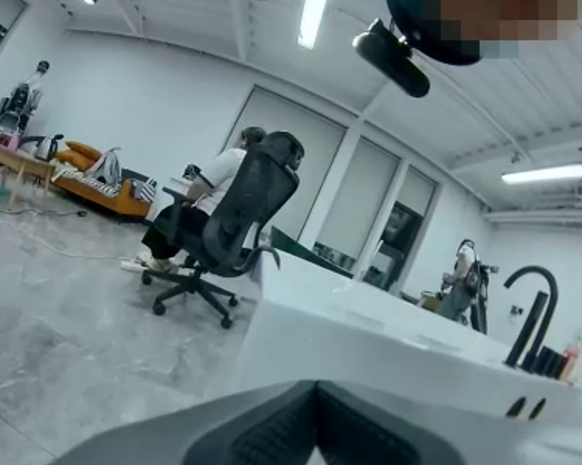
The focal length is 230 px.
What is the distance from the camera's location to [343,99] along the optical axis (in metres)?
3.11

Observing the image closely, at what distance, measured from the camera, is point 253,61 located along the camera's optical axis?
2955mm

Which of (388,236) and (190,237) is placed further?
(388,236)

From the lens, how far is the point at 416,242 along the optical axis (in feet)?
11.58

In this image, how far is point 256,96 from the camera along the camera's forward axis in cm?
327.0

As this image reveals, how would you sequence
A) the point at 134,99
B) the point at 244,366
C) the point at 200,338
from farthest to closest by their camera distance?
1. the point at 134,99
2. the point at 200,338
3. the point at 244,366

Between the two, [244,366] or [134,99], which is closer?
[244,366]

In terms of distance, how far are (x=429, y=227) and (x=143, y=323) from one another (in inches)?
151.26

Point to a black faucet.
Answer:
(531, 318)

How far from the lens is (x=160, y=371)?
2.276 ft

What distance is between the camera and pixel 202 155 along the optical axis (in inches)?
123.90

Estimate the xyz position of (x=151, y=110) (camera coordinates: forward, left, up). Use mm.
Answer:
(3004, 2004, 1795)

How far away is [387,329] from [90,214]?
3158 mm

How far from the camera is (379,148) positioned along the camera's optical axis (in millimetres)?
3491

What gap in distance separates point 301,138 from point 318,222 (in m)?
1.26

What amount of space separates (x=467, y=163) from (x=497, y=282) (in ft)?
6.70

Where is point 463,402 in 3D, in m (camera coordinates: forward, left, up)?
(0.286, -0.306, -0.295)

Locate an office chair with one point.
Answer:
(224,223)

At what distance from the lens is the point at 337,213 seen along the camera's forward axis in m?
3.44
